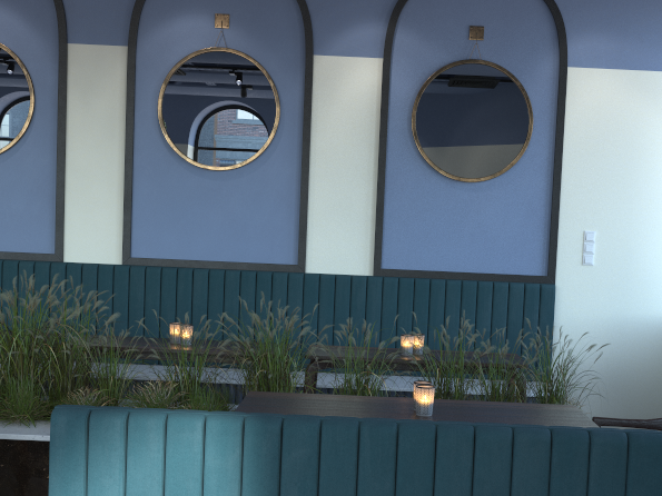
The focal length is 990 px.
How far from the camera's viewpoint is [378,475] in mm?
2774

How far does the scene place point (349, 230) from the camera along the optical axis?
7025 mm

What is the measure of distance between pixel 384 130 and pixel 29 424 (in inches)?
129

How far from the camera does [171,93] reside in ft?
23.1

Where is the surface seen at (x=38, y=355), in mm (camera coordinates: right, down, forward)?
(-1499, 553, 5124)

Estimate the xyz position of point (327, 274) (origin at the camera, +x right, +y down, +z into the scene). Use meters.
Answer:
(-0.02, 0.19, 7.01)

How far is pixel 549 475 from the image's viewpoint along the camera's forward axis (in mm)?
2759

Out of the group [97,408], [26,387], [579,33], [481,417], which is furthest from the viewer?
[579,33]

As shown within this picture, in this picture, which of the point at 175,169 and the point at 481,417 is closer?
the point at 481,417

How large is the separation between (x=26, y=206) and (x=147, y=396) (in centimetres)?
273

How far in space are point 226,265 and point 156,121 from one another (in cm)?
112

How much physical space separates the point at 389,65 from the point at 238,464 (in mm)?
4627

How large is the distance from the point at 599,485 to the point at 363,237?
4372mm

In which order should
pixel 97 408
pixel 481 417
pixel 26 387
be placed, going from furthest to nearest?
pixel 26 387, pixel 481 417, pixel 97 408

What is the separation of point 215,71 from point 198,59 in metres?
0.14

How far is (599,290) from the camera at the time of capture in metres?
6.96

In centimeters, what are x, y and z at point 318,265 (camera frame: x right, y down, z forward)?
(-9, 12, 704)

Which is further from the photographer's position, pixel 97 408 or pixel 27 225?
pixel 27 225

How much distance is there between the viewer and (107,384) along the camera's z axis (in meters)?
4.94

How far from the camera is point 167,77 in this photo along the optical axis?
23.1 ft

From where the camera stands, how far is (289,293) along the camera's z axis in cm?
698

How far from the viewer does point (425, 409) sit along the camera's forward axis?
12.8 feet
